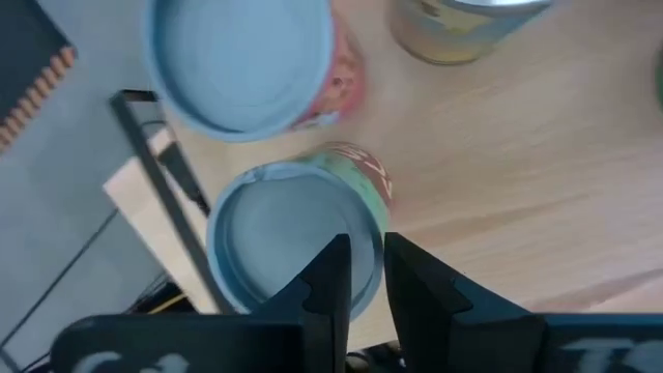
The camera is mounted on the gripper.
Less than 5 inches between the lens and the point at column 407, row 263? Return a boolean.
True
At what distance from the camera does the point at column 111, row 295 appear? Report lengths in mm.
1244 millimetres
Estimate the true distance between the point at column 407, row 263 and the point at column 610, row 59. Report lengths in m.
0.151 metres
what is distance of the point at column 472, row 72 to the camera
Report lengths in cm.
16.3 centimetres
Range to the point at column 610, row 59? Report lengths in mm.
152 millimetres
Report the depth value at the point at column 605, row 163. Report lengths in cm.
16.0 centimetres
